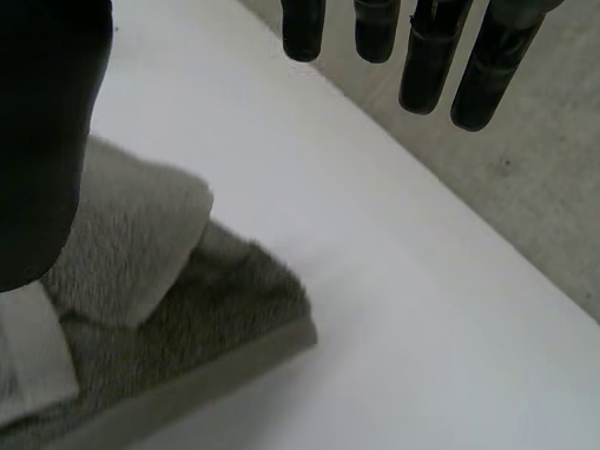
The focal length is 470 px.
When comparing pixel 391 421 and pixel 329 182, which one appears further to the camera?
pixel 329 182

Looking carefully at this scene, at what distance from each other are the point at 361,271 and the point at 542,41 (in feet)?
1.256

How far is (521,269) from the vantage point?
59.9 centimetres

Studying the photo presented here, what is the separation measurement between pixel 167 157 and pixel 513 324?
383 mm

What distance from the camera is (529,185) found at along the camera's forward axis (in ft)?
2.007

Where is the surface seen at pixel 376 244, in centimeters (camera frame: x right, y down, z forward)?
(7.5, 1.9, 46.0)

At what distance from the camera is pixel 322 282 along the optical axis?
15.17 inches

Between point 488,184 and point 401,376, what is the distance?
377 mm

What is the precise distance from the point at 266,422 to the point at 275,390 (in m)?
0.022

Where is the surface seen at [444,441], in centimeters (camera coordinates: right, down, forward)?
(10.3, 15.4, 33.3)

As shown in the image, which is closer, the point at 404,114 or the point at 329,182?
the point at 329,182

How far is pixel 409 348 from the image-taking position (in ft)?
1.250

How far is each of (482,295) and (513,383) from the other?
0.105m

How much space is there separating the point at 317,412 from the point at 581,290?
1.537 feet

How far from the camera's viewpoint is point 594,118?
555 mm

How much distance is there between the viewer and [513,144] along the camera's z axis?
61.1 centimetres

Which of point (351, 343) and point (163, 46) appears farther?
point (163, 46)

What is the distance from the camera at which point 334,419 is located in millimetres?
301

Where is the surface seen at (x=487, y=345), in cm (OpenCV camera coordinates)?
(17.4, 11.3, 43.8)

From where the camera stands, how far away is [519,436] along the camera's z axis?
373 mm

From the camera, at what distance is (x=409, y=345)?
38.3 cm

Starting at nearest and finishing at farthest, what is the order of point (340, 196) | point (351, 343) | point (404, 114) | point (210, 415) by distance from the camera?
point (210, 415), point (351, 343), point (340, 196), point (404, 114)

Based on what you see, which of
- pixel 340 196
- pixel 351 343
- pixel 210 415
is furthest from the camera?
pixel 340 196
